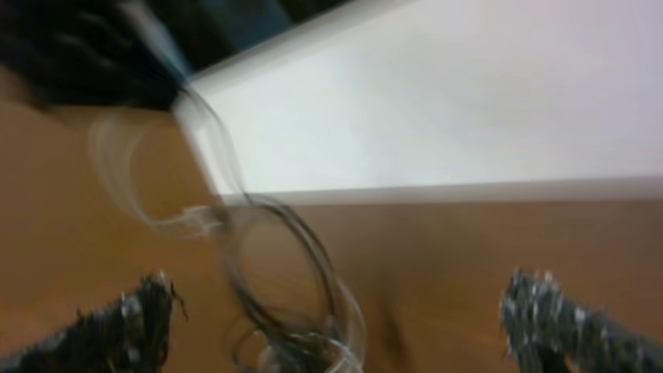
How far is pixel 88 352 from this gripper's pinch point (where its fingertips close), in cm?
5.5

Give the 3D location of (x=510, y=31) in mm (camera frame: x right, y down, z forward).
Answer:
(269, -227, 493)

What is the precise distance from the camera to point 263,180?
0.959 metres

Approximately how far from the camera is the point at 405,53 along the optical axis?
59.0cm

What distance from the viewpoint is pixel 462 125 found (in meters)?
0.590

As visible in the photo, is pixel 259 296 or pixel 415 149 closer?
pixel 259 296

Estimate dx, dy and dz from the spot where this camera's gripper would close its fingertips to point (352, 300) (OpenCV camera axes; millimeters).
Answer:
(30, 108, 321)

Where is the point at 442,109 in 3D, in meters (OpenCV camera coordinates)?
(0.203, -0.134, 0.595)

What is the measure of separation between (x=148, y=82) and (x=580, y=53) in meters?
0.539

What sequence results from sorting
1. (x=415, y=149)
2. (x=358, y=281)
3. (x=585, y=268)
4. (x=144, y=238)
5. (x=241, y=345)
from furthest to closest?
(x=144, y=238), (x=415, y=149), (x=358, y=281), (x=241, y=345), (x=585, y=268)

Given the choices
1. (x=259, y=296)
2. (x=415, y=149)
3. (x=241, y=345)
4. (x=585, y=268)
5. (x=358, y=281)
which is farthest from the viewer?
(x=415, y=149)

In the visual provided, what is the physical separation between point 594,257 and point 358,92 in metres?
0.467

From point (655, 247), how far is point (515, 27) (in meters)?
0.334

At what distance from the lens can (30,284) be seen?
779 millimetres

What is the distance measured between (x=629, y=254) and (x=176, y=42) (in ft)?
3.617

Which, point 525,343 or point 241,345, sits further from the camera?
point 241,345

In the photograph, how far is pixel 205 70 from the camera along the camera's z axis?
91.2 centimetres

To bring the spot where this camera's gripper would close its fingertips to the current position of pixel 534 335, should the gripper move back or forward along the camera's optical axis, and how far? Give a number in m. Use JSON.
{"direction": "back", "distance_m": 0.020}

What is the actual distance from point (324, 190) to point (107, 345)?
0.726 metres

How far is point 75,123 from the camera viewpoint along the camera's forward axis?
861 millimetres

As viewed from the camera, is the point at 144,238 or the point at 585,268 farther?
the point at 144,238

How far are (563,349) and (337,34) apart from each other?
66.4 centimetres

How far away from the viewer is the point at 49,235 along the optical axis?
80.9cm

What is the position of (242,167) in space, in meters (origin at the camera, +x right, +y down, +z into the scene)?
(-0.250, -0.052, 0.985)

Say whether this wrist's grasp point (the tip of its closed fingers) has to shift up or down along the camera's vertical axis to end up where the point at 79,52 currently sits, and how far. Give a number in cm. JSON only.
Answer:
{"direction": "up", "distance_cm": 11.1}

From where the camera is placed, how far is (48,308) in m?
0.656

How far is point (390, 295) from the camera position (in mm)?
404
